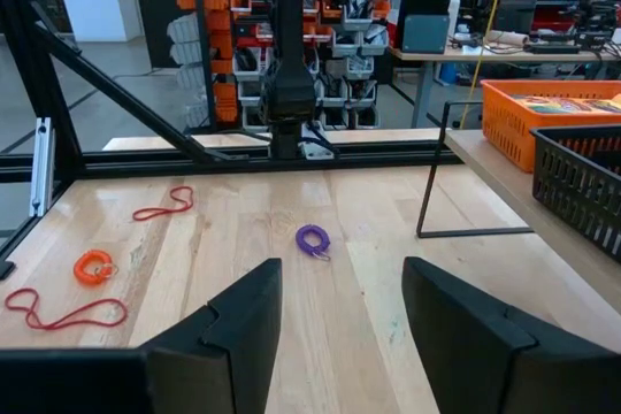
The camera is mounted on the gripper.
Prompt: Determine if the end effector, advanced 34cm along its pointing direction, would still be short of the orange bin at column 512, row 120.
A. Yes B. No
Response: B

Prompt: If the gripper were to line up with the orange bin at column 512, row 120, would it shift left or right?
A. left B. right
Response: B

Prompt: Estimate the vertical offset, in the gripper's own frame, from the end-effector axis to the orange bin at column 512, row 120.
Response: Up: 1.4cm.

